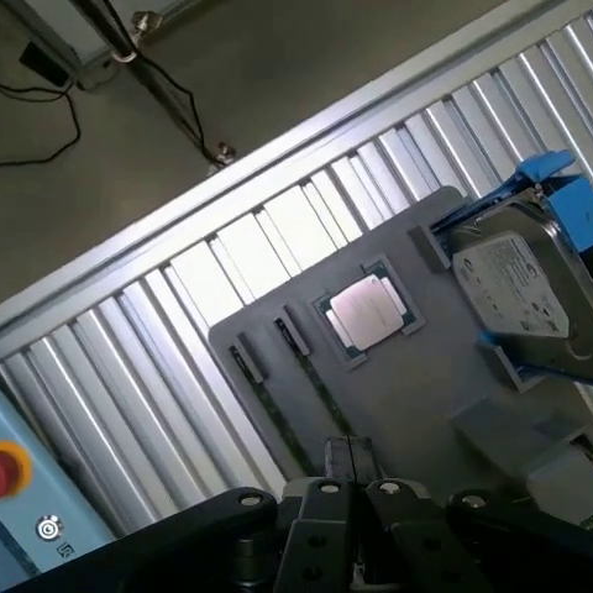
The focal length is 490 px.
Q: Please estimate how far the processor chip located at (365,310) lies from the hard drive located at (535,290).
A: about 0.118 m
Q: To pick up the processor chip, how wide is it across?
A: about 0.048 m
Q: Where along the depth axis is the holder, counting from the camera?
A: about 0.344 m
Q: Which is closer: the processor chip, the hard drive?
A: the hard drive
